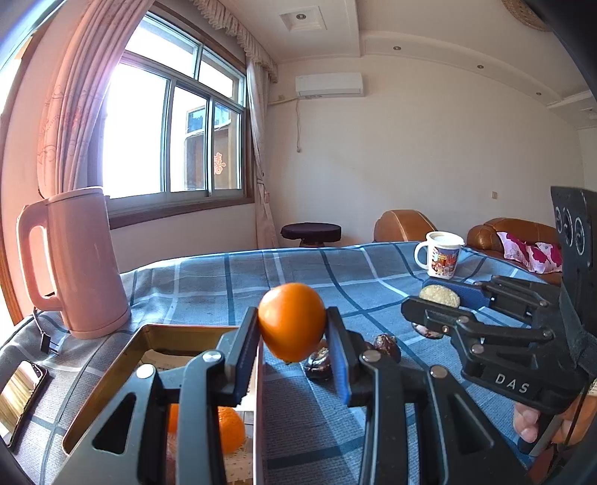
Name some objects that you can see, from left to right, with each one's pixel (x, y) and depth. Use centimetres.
- rectangular gold tray: [191, 340], 23.9 cm
- pink curtain: [258, 76], 186.1 cm
- dark round stool: [312, 234], 212.5 cm
- dried red date: [317, 366], 20.7 cm
- white air conditioner: [330, 85], 202.6 cm
- dried red date: [385, 343], 22.1 cm
- brown leather sofa: [402, 225], 136.2 cm
- white printed mug: [444, 248], 42.9 cm

